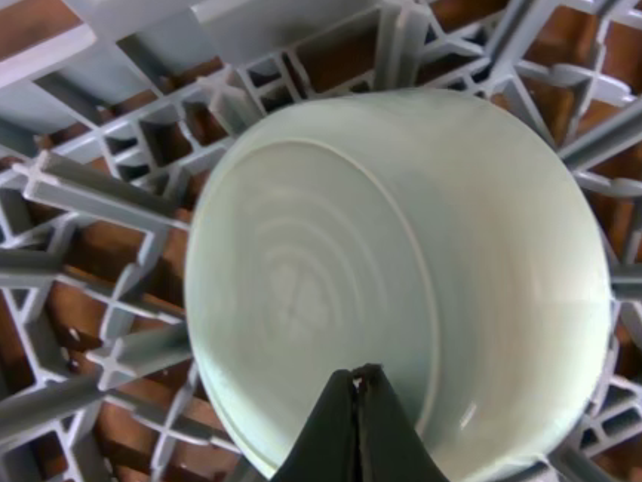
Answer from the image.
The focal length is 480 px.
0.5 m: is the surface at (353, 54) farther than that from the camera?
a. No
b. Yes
a
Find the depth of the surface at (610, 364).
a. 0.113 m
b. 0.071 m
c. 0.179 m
c
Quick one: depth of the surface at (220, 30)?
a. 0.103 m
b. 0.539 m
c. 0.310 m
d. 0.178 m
d
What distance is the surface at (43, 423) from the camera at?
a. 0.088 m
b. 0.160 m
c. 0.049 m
b
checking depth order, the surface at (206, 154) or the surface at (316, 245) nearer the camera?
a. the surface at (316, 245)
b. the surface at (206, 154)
a
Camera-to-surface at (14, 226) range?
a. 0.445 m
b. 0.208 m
b
